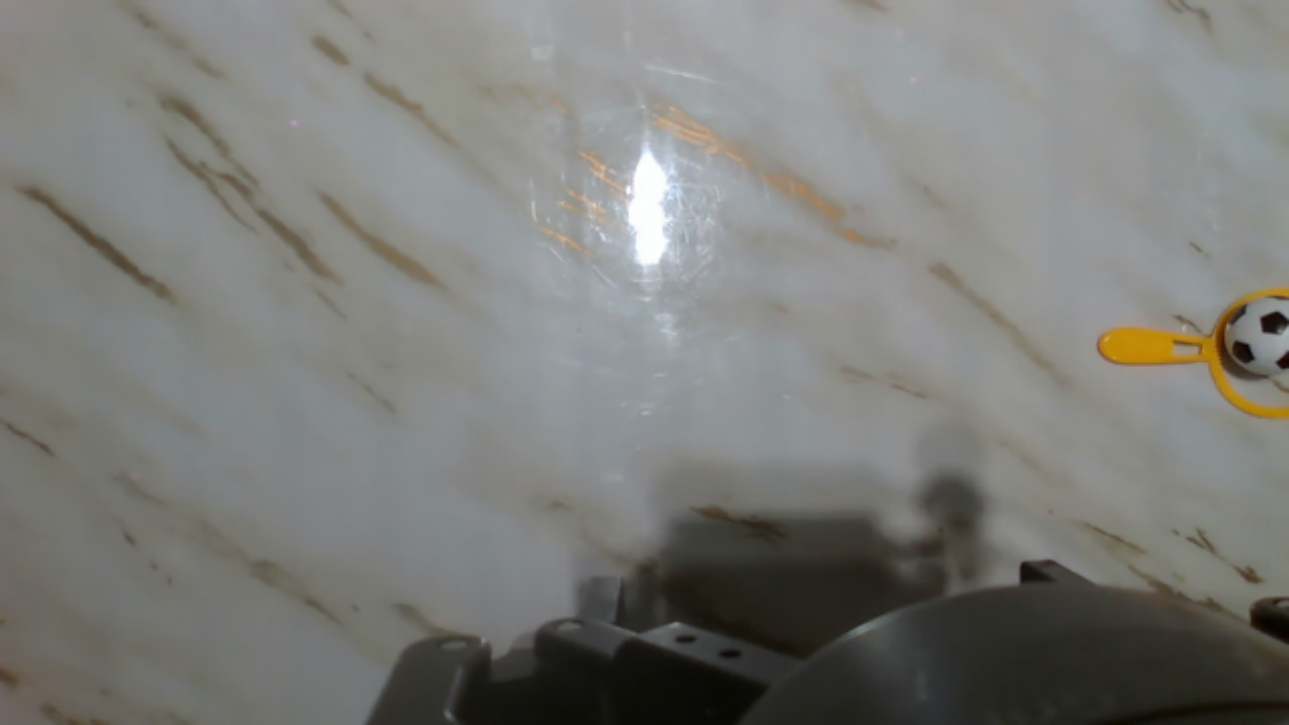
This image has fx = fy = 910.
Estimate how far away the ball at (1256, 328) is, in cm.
40.4
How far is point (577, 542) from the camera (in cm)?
42.5
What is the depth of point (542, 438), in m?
0.425
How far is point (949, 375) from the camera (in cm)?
42.5
